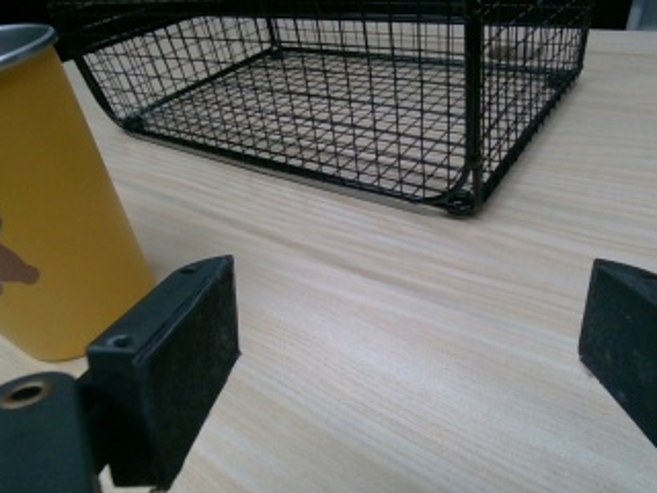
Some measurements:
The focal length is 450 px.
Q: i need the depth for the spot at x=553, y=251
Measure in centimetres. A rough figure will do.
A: approx. 19 cm
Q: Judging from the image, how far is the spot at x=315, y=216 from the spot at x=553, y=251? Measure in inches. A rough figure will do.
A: approx. 5 in
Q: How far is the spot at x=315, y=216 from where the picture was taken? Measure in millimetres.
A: approx. 245 mm
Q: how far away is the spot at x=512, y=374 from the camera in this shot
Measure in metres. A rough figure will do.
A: approx. 0.15 m
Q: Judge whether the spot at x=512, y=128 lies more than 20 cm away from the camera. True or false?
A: true
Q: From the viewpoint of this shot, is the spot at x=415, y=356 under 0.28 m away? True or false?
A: true
